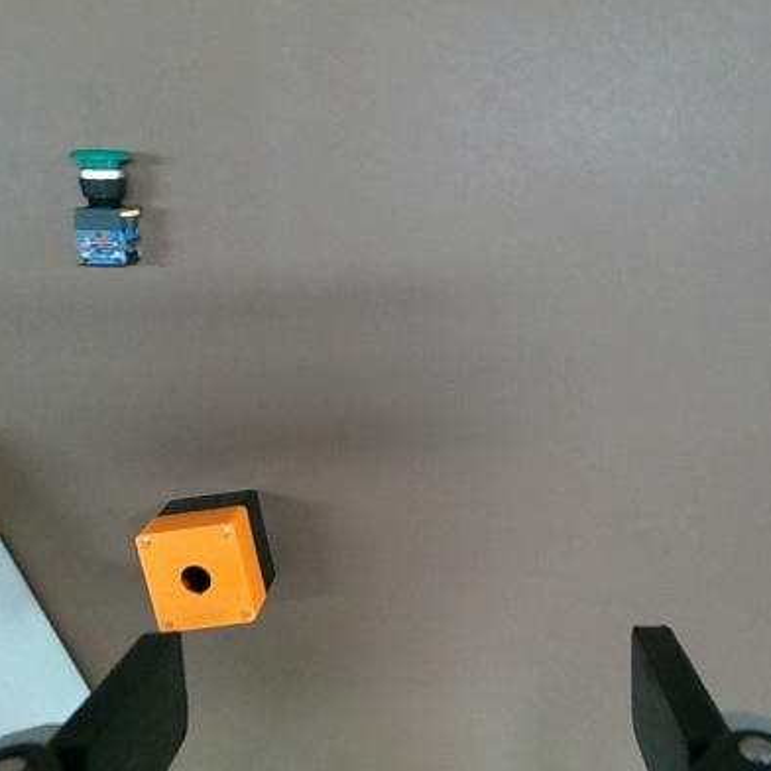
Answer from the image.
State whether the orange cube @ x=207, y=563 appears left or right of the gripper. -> Left.
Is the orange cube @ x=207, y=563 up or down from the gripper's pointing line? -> Down.
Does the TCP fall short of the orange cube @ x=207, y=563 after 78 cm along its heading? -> No.
